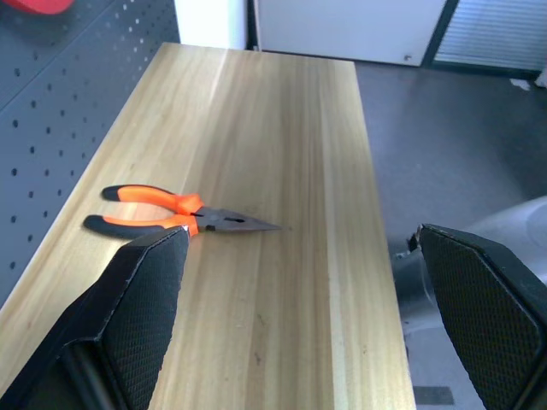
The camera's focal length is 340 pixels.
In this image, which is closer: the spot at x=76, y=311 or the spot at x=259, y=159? the spot at x=76, y=311
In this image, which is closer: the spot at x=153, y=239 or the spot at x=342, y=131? the spot at x=153, y=239
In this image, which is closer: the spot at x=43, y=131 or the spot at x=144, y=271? the spot at x=144, y=271
